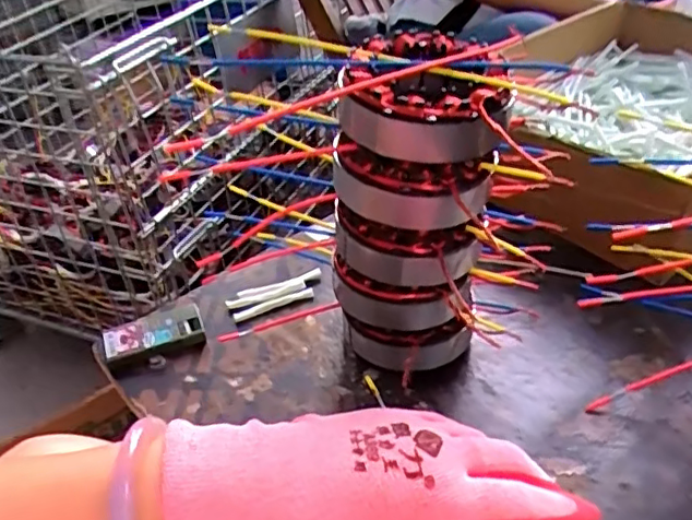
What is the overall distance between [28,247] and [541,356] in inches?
37.73

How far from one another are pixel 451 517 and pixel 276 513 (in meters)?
0.069

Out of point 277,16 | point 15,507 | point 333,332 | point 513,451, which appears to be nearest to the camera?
point 15,507

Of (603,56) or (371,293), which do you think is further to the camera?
(603,56)

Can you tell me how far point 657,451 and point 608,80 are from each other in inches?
15.98

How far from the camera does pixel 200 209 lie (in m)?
1.026

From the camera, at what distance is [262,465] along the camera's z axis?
0.825 ft

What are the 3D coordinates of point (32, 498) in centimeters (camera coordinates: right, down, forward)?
(-12.4, 9.4, 25.1)

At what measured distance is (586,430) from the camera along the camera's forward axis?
14.57 inches

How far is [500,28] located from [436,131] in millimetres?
594

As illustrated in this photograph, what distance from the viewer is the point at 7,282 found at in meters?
1.180

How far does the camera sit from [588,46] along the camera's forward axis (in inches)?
27.71

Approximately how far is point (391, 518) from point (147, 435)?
106 millimetres

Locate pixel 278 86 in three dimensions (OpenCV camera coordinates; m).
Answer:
(-0.118, -0.305, 1.123)

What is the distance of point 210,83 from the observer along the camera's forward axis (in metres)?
1.123

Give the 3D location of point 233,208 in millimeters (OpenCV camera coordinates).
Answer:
(-191, -88, 1076)

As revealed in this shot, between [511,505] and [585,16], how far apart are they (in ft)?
1.938

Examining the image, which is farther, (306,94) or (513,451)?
(306,94)

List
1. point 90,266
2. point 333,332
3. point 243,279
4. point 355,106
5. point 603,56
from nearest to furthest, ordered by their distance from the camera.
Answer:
point 355,106 < point 333,332 < point 243,279 < point 603,56 < point 90,266

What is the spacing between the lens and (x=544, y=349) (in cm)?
42.5

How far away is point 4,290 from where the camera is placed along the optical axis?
1.189 metres

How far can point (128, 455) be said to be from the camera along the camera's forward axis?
26.0 centimetres

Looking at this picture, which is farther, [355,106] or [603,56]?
[603,56]
